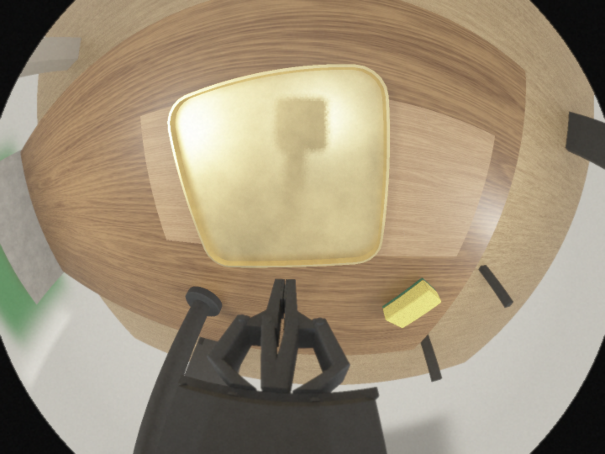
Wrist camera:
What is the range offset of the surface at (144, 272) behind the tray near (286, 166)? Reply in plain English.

Measured from the camera, the surface at (144, 272) sits behind the tray near (286, 166) by 14.7 cm.

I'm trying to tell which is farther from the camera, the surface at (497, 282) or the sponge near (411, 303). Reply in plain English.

Comparing the surface at (497, 282) with the sponge near (411, 303), the object at greater depth is the surface at (497, 282).

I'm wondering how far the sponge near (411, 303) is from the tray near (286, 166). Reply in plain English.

As the crow flies, the tray near (286, 166) to the sponge near (411, 303) is 32.9 cm.

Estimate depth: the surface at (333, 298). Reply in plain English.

The surface at (333, 298) has a depth from the camera of 37.4 cm.

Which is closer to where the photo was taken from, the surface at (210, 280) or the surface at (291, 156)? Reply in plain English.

From the camera's viewpoint, the closer of the surface at (210, 280) and the surface at (291, 156) is the surface at (291, 156).

